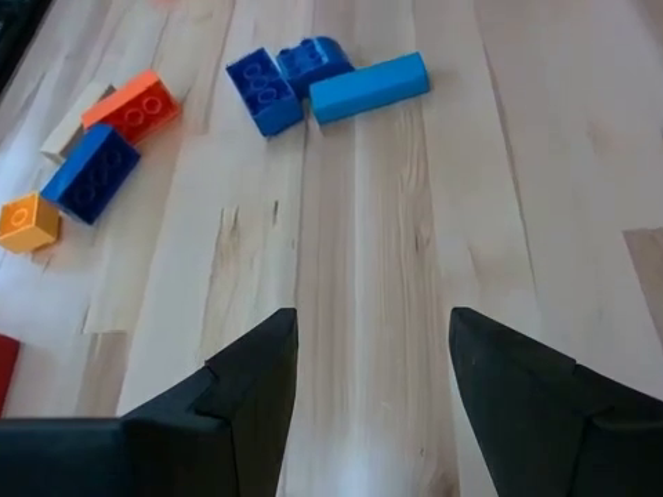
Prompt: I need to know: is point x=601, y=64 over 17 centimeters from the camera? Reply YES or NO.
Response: YES

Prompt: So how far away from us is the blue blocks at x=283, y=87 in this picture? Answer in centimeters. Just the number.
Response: 31

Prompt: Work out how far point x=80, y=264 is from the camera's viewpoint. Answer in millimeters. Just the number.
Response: 297

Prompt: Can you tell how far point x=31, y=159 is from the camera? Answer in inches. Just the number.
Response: 15

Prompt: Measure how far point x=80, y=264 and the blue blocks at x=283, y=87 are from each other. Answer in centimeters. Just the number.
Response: 18

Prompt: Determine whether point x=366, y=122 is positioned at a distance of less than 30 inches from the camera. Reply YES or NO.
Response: YES

